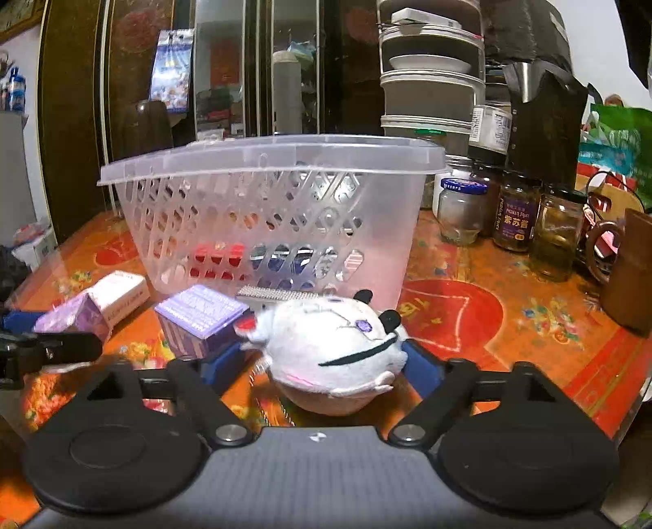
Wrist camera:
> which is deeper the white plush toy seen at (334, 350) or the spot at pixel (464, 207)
The spot at pixel (464, 207)
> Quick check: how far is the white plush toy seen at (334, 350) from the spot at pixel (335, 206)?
0.089 meters
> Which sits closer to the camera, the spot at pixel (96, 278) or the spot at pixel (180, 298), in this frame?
The spot at pixel (180, 298)
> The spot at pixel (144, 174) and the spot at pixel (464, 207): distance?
0.346 meters
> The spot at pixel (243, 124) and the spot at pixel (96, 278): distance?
1.006 meters
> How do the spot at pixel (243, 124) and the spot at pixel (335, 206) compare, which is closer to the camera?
The spot at pixel (335, 206)
